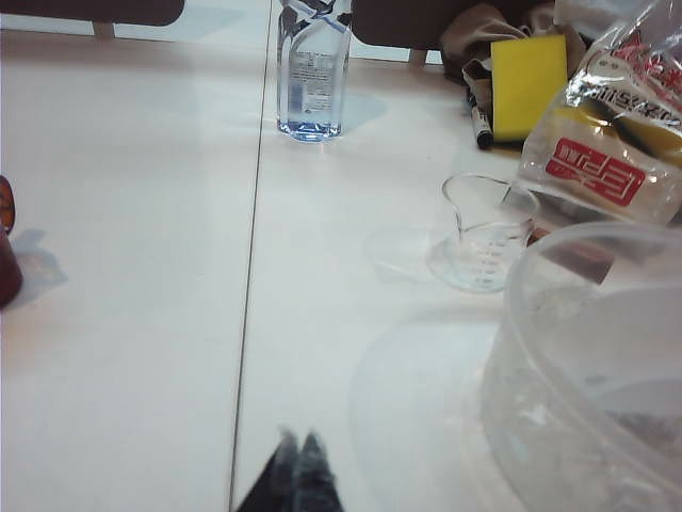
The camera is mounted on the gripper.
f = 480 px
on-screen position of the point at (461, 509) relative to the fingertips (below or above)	Below.
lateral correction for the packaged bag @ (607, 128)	Right.
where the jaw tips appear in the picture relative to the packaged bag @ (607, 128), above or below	Below.
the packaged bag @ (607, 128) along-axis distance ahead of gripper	28.3 cm.
